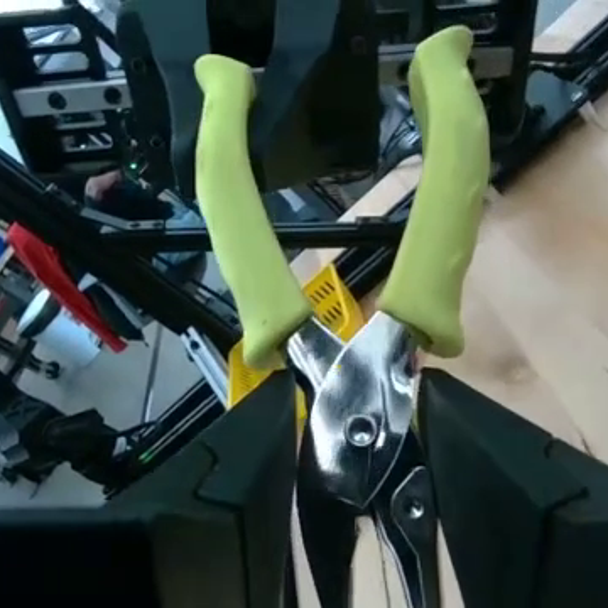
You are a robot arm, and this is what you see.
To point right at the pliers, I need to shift 2 mm left and 9 mm down.
